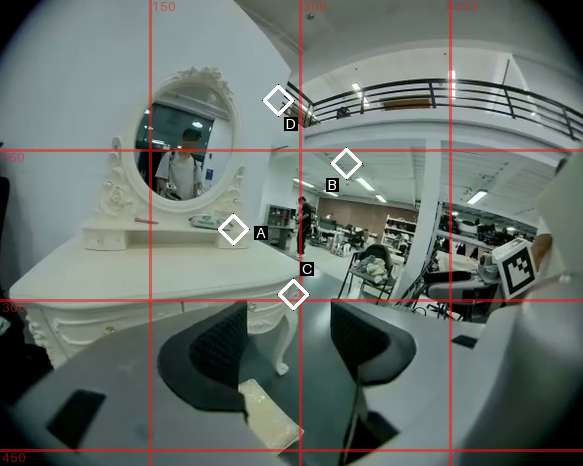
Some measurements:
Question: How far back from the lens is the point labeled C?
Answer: 0.615 m

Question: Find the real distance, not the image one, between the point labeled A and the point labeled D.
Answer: 0.853 m

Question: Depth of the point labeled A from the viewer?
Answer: 0.669 m

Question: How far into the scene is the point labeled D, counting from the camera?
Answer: 0.754 m

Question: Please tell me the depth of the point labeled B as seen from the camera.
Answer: 3.690 m

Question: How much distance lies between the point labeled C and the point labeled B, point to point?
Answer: 4.047 m

